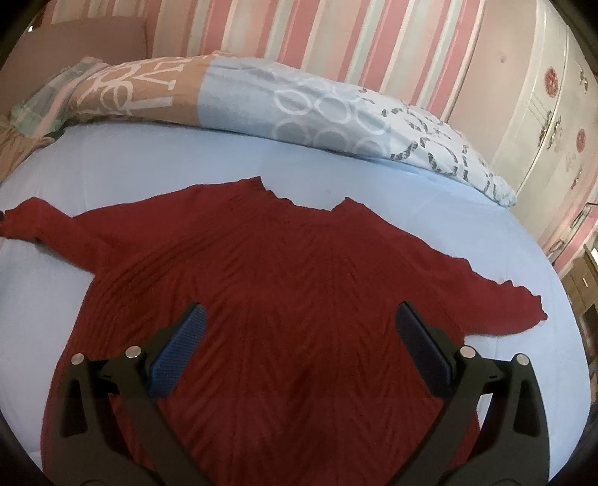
Give me the range from the camera to the spot at (435, 207). I need it in m. Reply in plain English.
Answer:
Along the camera's viewing axis, the spot at (435, 207) is 0.470 m out.
Of the spot at (266, 243) and the spot at (243, 140), which is a longer way from the camera? Reply in plain English.
Answer:
Comparing the spot at (266, 243) with the spot at (243, 140), the object at greater depth is the spot at (243, 140).
Distance between the spot at (382, 387) and the spot at (435, 207) please
I need it in m. Reply in plain English.
Answer:
As the crow flies, the spot at (382, 387) to the spot at (435, 207) is 0.444 m.
How much further away from here is the spot at (470, 181) than the spot at (382, 387)? I need it in m. Reply in plain English.
Answer:
Depth-wise, the spot at (470, 181) exceeds the spot at (382, 387) by 0.449 m.
Please tell me the depth of the spot at (194, 254) as seen from the camera. I need it in m. Reply in plain English.
Answer:
Measured from the camera, the spot at (194, 254) is 0.221 m away.
What distance separates the spot at (278, 206) from the camera? I need it in m. Reply in plain English.
Answer:
The camera is separated from the spot at (278, 206) by 0.313 m.
